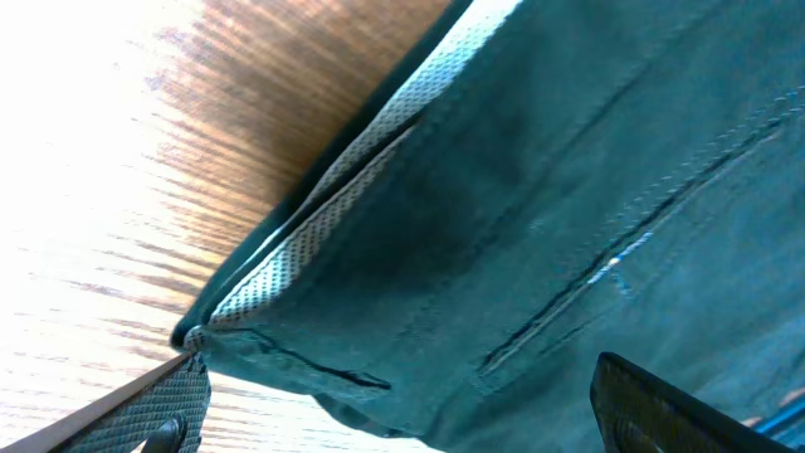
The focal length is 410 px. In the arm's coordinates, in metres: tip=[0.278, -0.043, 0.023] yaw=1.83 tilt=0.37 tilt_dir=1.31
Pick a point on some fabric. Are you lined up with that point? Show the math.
Fabric: pixel (571, 227)
Spot straight below the gripper: (367, 285)
Error right in the image ≈ 0.069 m
Error up in the image ≈ 0.006 m
Image right, in the arm's axes = (cos(yaw), sin(yaw)) = (cos(1.83), sin(1.83)) = (-0.256, 0.967)
Image up, in the arm's axes = (-sin(yaw), cos(yaw)) = (-0.967, -0.256)
Move = error right × image right + error up × image up = 0.069 × (-0.256, 0.967) + 0.006 × (-0.967, -0.256) = (-0.023, 0.065) m
Goal = tip + move = (0.278, -0.043) + (-0.023, 0.065) = (0.255, 0.022) m
Length of the move = √((-0.023)² + 0.065²) = 0.069 m
Lined up (within 0.02 m)? 0.069 ≥ 0.02, so no
